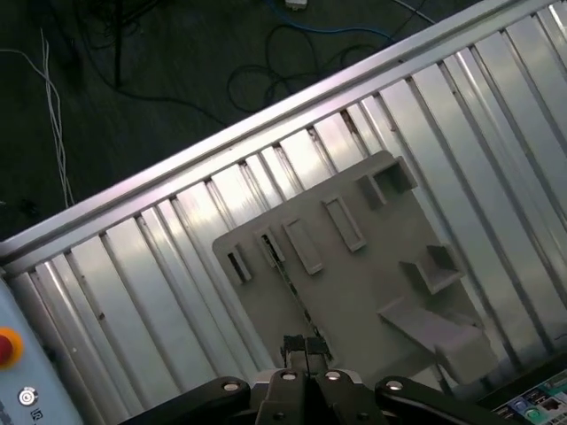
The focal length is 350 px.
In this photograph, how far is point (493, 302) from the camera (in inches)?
14.38

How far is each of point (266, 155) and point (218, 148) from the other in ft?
0.165

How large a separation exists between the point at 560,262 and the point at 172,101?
46.00 inches

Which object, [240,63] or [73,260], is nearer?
[73,260]

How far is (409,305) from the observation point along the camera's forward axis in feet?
1.087

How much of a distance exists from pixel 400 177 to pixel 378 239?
0.216ft

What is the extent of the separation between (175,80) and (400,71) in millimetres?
1026

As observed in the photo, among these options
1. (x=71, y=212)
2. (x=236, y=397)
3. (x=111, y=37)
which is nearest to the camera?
(x=236, y=397)

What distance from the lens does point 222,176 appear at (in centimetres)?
36.1

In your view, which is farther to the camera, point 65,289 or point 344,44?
point 344,44

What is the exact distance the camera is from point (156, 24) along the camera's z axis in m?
1.211

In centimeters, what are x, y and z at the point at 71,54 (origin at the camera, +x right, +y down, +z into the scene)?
(-73.1, -56.0, 119.3)

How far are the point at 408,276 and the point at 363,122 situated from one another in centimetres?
16.6

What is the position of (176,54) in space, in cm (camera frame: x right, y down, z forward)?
(-37.1, -56.6, 121.1)

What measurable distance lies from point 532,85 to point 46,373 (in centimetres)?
56.5

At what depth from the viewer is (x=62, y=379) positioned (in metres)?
0.345

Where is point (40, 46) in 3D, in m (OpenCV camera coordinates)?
(-0.842, -0.591, 1.199)

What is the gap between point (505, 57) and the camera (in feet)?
1.232

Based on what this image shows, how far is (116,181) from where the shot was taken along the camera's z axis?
3.908 ft

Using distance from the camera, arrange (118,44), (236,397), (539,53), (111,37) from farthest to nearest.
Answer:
(111,37), (118,44), (539,53), (236,397)

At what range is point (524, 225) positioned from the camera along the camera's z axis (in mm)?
371

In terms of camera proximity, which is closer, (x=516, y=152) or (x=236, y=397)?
(x=236, y=397)

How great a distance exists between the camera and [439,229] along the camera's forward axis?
0.366m
